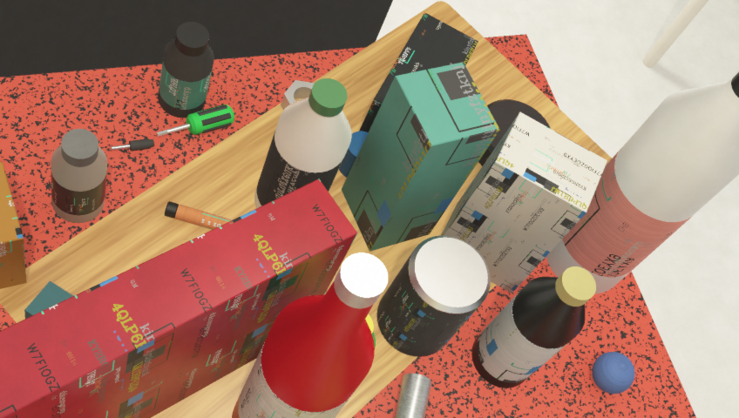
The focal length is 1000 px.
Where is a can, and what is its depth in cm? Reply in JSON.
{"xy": [433, 295], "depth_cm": 83.8}
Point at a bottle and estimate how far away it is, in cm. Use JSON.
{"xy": [532, 327], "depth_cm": 83.7}
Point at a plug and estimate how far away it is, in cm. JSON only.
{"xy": [136, 144], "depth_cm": 95.0}
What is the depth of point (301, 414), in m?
0.724
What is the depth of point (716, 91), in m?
0.800
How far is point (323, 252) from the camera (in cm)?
73.8
